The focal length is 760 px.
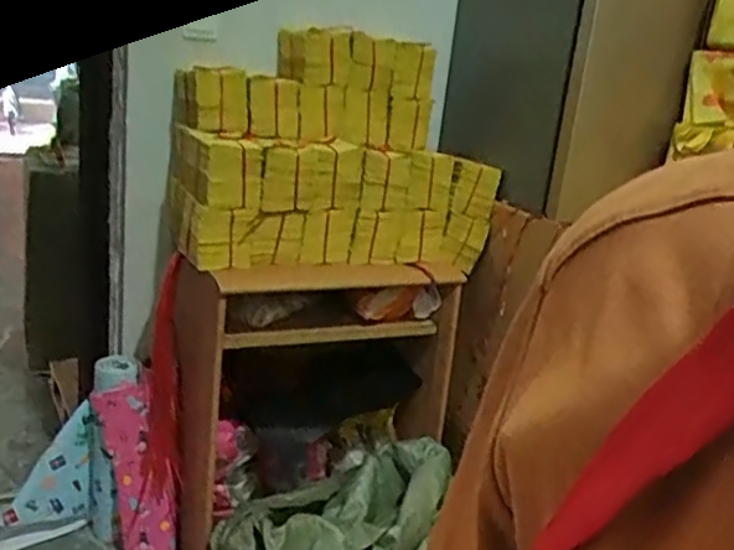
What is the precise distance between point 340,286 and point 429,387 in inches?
16.14

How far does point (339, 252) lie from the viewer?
1.817 meters

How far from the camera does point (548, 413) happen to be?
0.214 metres

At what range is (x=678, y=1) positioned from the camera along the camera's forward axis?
5.755 ft

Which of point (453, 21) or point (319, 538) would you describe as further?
point (453, 21)

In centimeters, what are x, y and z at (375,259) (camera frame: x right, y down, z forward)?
(2.0, -3.8, 185.0)

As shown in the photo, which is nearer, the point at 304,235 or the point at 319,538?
the point at 319,538

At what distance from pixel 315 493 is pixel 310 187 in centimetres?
72.8

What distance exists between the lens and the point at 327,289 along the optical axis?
177.9cm

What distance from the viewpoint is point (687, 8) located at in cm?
177.2

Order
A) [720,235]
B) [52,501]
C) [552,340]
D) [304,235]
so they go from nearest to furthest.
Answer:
[720,235]
[552,340]
[304,235]
[52,501]

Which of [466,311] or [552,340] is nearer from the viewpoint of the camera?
[552,340]

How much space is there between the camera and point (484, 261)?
78.75 inches

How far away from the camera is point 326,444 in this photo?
2090mm

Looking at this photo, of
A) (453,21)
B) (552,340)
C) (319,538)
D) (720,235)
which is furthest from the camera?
(453,21)

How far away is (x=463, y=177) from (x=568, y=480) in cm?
180.4

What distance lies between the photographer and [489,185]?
1.996 meters

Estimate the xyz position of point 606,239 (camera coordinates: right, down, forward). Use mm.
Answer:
(74, -11, 233)

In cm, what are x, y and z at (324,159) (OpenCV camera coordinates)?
(-10.1, -27.5, 179.3)

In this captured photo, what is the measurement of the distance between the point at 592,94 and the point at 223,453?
4.033 ft

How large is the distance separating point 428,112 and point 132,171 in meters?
0.940

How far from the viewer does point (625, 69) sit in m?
1.749

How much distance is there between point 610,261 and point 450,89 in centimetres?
217.7
